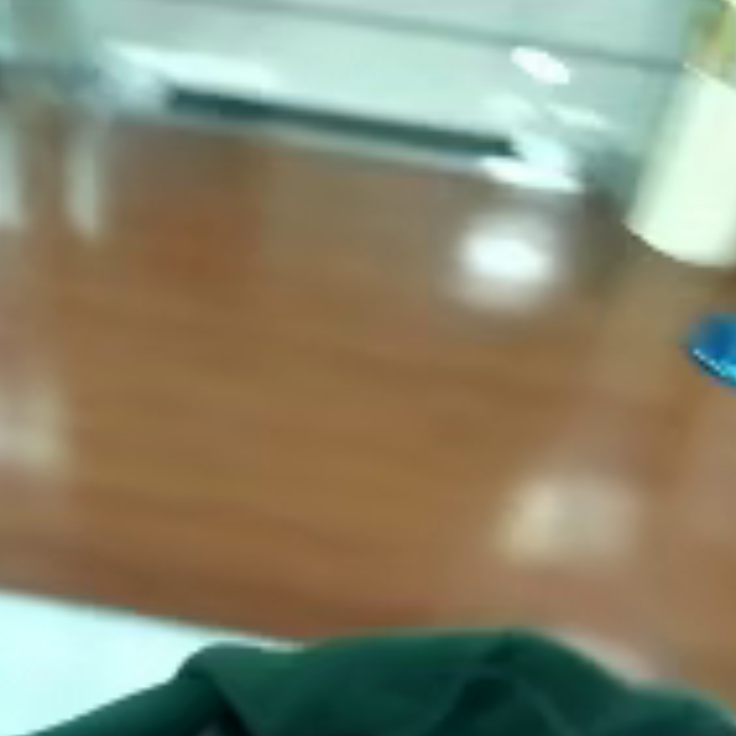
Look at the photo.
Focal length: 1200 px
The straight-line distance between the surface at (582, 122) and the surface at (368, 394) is 46.1 cm.
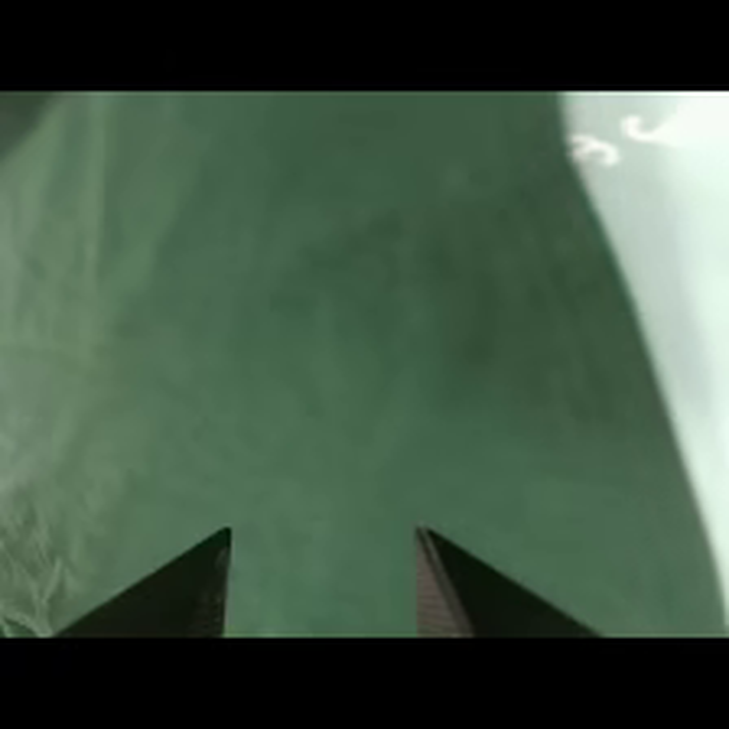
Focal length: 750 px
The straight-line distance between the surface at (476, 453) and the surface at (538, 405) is 2.6 cm.
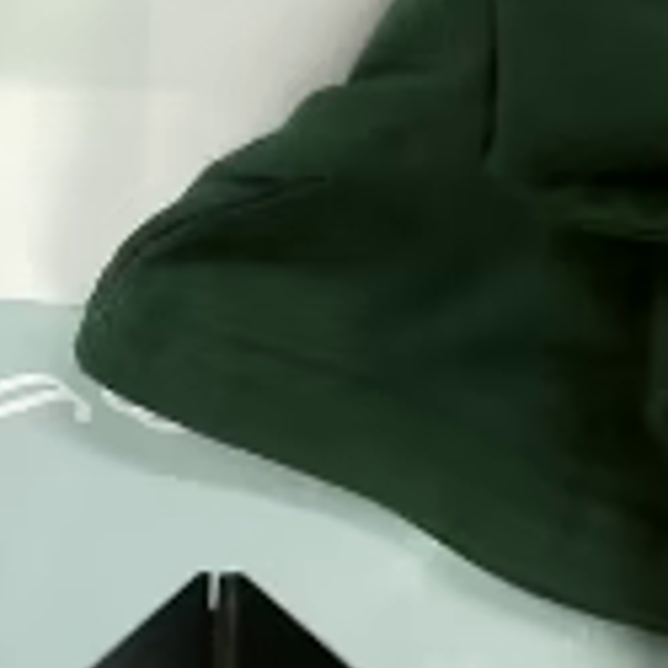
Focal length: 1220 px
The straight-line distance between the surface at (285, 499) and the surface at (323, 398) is 2.3 cm.
